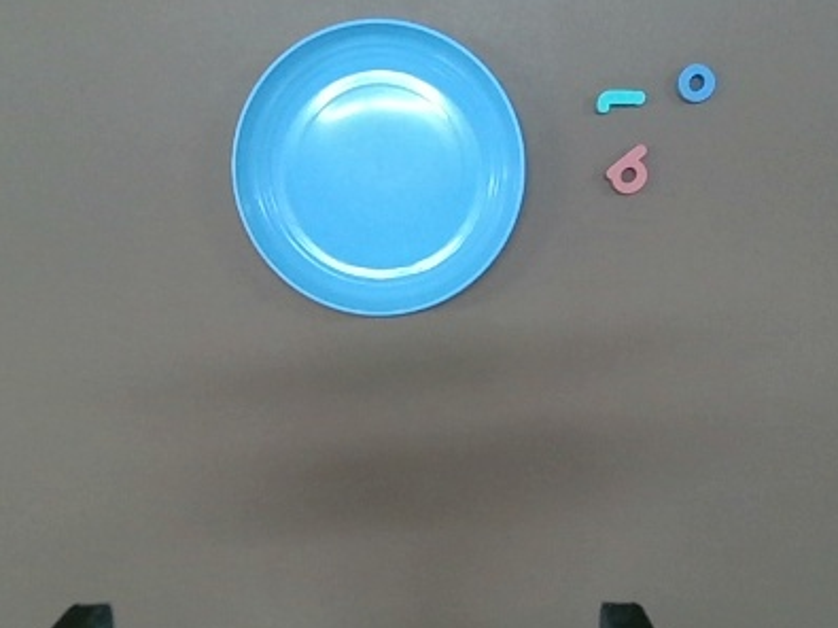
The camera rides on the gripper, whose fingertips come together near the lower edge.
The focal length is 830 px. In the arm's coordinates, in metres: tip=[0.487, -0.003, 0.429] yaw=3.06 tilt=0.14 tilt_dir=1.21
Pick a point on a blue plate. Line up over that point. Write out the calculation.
Blue plate: at (378, 141)
Where the gripper would land: (421, 261)
Offset right in the picture ≈ -0.028 m
Offset up in the picture ≈ 0.084 m
Picture right, in the arm's axes = (cos(yaw), sin(yaw)) = (cos(3.06), sin(3.06)) = (-0.997, 0.082)
Picture up, in the arm's axes = (-sin(yaw), cos(yaw)) = (-0.082, -0.997)
Move = offset right · picture right + offset up · picture up = -0.028 · (-0.997, 0.082) + 0.084 · (-0.082, -0.997) = (0.021, -0.086) m
Target = tip + move = (0.487, -0.003) + (0.021, -0.086) = (0.508, -0.089) m
Distance to move = √(0.021² + (-0.086)²) = 0.089 m
Already lined up (within 0.02 m)? 0.089 ≥ 0.02, so no
